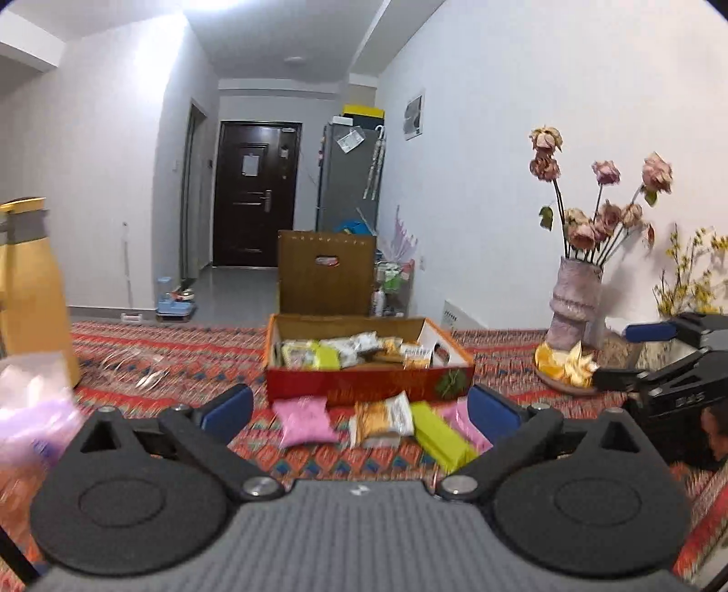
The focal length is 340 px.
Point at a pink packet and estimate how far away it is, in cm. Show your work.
Location: (304, 419)
Opposite edges: (280, 425), (330, 418)
Apparent size = √((330 - 280)² + (425 - 418)²) = 50 px
Physical size ≈ 6.6 cm
Depth = focal length × physical size / apparent size = 340 × 6.6 / 50 = 44.9 cm
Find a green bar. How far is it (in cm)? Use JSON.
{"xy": [439, 437], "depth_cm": 40.6}
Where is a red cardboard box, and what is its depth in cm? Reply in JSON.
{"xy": [368, 385], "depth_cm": 48.9}
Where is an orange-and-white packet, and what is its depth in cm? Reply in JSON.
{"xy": [381, 419], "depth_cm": 42.5}
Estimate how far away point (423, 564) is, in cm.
3.9
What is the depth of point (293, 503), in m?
0.053
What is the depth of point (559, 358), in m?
0.640
